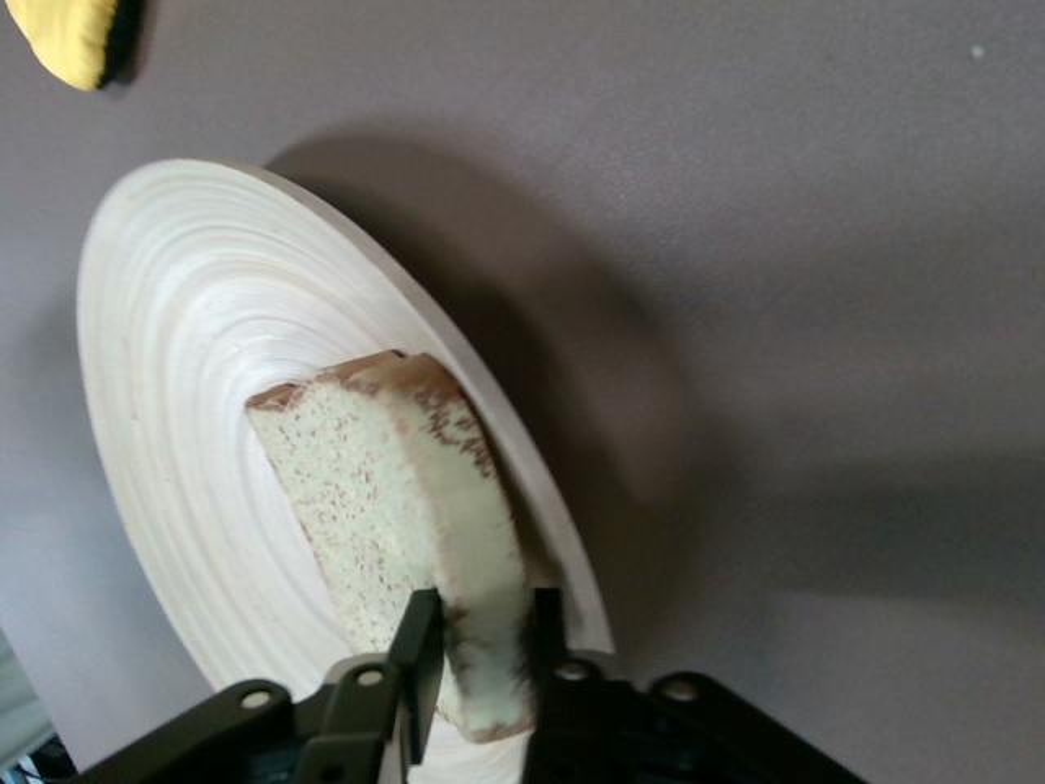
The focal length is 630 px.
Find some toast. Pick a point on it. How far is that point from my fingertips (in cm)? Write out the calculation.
Where the fingertips would meet: pixel (484, 624), depth ≈ 16.4 cm
Toast: pixel (392, 508), depth ≈ 16.0 cm
Ahead = object depth - fingertip depth = 16.0 - 16.4 = -0.4 cm
Right of the fingertips ≈ -2.3 cm
Down from the fingertips ≈ -3.1 cm
Total distance = √(ahead² + right² + down²) = √((-0.4)² + (-2.3)² + (-3.1)²) = 3.9 cm
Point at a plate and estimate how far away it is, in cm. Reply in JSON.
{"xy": [180, 376], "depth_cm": 27.8}
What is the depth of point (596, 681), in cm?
11.5
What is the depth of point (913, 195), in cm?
12.2
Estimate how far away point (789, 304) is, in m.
0.142
